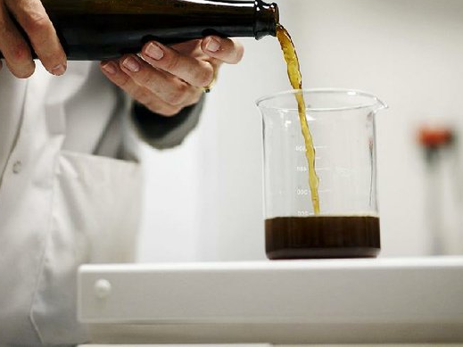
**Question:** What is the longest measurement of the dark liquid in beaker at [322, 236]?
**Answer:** 84 mm

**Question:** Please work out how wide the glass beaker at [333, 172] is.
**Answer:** 89 mm

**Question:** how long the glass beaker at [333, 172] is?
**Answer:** 132 mm

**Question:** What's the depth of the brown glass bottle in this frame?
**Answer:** 703 mm

